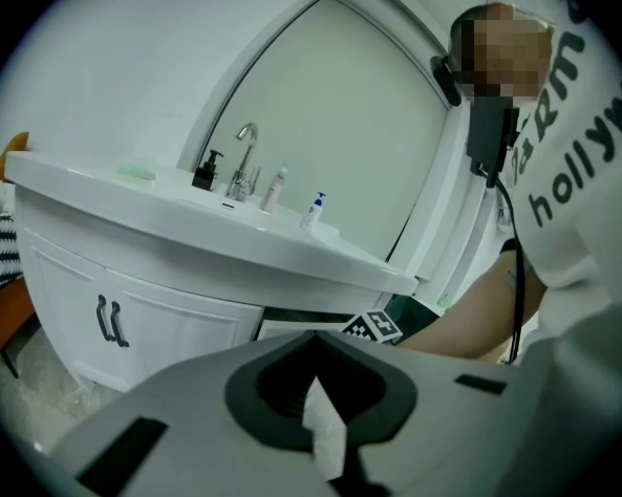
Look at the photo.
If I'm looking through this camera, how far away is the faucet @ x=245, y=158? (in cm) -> 50.7 cm
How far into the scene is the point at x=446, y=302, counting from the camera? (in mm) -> 2035 mm
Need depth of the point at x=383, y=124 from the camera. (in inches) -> 35.1 in
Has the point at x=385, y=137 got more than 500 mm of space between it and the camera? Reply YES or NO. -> YES
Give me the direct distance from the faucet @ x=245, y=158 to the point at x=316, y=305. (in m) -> 0.539 m
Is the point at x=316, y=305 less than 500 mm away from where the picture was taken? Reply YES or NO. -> YES
